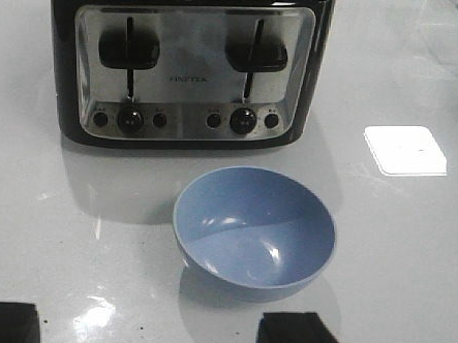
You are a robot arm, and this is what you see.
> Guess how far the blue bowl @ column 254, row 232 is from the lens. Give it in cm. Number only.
47.4
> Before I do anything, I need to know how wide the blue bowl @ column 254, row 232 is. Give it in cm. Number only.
13.1
